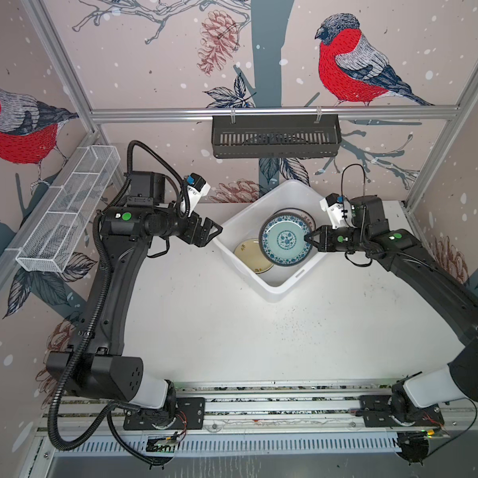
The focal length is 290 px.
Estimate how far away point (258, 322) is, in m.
0.91
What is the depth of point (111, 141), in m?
1.04
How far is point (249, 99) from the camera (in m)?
0.94
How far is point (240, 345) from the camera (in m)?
0.86
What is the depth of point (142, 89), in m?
0.91
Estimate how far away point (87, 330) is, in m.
0.41
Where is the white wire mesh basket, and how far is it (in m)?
(54, 241), 0.725 m
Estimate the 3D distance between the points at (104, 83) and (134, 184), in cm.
55.7
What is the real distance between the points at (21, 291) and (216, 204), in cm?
74.1
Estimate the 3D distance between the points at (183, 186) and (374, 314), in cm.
72.3
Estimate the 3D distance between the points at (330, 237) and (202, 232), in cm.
30.6
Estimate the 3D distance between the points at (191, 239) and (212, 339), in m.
0.41
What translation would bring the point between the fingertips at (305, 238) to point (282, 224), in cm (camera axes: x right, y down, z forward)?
-6.3, -3.9, 1.0
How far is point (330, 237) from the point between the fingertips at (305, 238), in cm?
10.4
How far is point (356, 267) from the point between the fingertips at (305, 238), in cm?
16.4
